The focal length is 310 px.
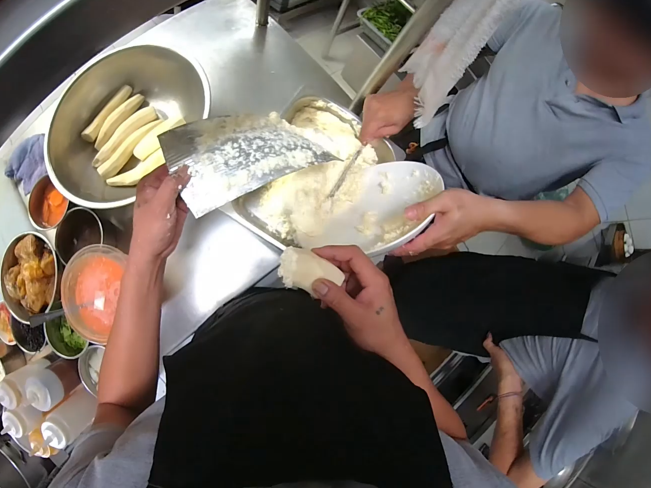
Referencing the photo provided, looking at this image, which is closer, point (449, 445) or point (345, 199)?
point (449, 445)

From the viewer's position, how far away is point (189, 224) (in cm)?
59.4

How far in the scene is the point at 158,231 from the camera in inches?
12.20

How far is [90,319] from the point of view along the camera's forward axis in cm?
35.9

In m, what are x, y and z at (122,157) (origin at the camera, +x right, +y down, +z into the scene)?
(-0.405, -0.186, 0.505)

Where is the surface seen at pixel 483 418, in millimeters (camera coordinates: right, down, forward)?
(691, 700, 1004)

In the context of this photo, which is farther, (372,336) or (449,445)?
(372,336)

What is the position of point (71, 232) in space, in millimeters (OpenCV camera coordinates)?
(-497, -35, 452)

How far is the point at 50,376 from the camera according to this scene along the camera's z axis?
329 mm

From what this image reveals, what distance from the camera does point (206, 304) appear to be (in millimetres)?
579

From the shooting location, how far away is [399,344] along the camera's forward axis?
0.34 metres

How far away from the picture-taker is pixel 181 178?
31.6 centimetres

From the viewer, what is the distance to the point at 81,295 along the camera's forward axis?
0.36m

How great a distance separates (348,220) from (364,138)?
0.16 metres

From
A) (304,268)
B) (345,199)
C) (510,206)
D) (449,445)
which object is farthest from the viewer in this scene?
(345,199)

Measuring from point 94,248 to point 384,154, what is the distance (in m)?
0.59

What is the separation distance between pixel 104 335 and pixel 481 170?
0.81 m

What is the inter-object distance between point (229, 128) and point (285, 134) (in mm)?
93

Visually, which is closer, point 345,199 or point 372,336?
point 372,336

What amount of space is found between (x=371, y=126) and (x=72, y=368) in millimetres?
725

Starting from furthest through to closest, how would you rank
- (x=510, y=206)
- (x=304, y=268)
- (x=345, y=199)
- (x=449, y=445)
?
(x=345, y=199), (x=510, y=206), (x=304, y=268), (x=449, y=445)

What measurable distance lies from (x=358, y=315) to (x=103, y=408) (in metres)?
0.34

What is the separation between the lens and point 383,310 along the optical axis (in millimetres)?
330
